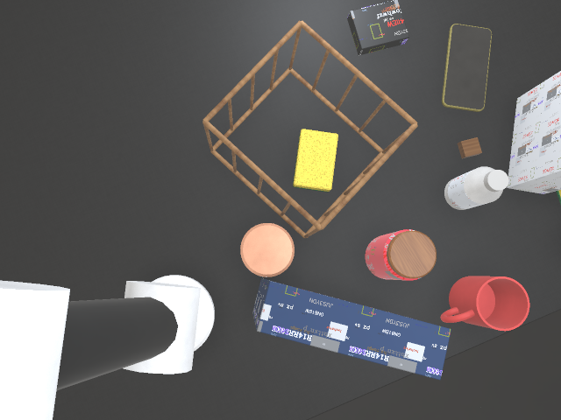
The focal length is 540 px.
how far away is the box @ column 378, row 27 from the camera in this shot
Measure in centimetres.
90.3

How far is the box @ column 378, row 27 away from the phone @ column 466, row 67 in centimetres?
16.6

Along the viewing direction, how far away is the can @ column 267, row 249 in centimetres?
84.1

